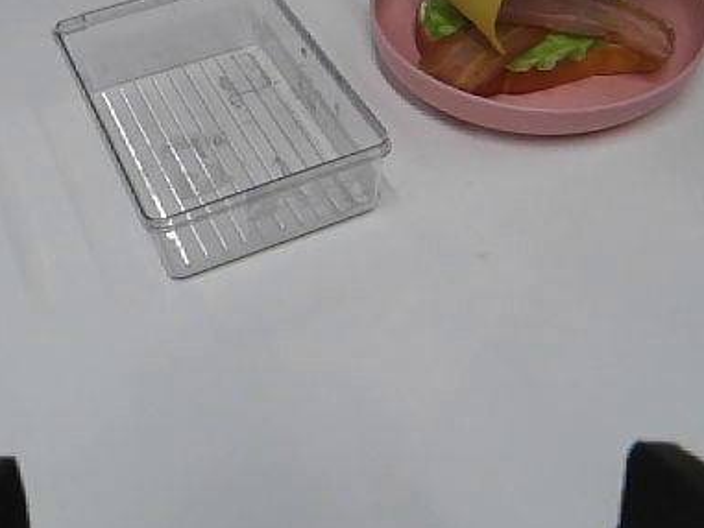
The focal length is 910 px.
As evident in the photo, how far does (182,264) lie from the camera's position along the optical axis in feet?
1.53

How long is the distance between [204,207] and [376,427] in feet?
0.44

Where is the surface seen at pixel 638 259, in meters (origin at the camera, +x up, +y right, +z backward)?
(0.002, 0.145, -0.471)

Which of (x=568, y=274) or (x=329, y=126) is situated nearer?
(x=568, y=274)

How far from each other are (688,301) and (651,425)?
7.7 cm

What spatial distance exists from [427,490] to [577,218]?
0.18 m

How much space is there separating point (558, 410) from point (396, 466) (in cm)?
7.8

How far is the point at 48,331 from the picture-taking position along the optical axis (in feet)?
1.46

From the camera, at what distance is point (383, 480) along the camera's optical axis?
0.39 metres

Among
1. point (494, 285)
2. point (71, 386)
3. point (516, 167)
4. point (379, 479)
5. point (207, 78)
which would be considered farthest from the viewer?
point (207, 78)

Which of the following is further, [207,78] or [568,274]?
[207,78]

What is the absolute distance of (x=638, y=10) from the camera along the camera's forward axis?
0.57 metres

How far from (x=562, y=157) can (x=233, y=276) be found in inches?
7.90

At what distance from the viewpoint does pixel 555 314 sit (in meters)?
0.45

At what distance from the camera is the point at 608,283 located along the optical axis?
46.1 cm

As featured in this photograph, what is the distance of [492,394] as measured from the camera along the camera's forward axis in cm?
41.8

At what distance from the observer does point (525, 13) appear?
553 mm

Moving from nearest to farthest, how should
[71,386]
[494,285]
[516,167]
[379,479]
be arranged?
[379,479]
[71,386]
[494,285]
[516,167]

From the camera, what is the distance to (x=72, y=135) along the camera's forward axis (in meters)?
0.54

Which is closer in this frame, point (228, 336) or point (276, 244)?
point (228, 336)

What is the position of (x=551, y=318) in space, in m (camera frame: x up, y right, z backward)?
(-0.027, 0.097, -0.446)

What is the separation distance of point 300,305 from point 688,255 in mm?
199

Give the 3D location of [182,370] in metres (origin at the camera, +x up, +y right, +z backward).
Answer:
(-0.050, -0.080, -0.428)
